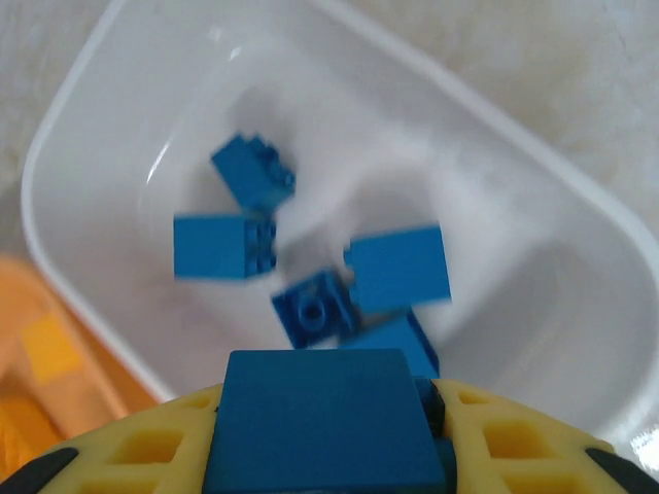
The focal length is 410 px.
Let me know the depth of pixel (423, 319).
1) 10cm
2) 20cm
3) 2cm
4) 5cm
2)
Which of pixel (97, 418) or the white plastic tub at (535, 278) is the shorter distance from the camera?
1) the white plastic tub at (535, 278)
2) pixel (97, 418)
1)
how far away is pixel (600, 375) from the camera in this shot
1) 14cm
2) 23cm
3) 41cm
1)
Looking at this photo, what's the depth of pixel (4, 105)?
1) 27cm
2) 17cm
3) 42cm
1)
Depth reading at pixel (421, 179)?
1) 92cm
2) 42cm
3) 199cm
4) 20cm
4)
